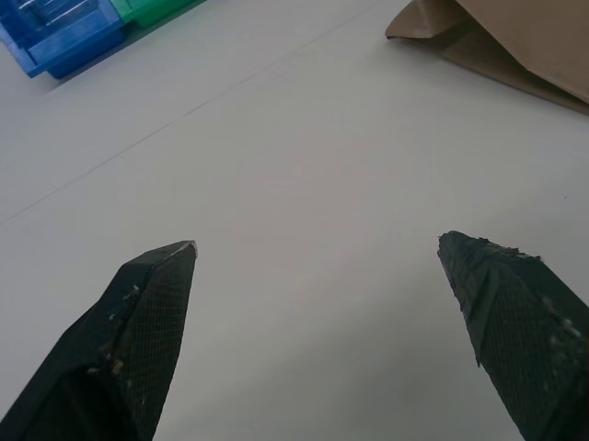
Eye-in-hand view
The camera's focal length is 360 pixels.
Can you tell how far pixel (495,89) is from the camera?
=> 23.9 centimetres.
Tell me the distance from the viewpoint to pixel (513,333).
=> 7.2 centimetres.
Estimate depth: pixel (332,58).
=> 30.4 centimetres.
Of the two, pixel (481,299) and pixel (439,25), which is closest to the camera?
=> Pixel (481,299).
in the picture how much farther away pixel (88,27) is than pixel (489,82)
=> 14.8 centimetres.
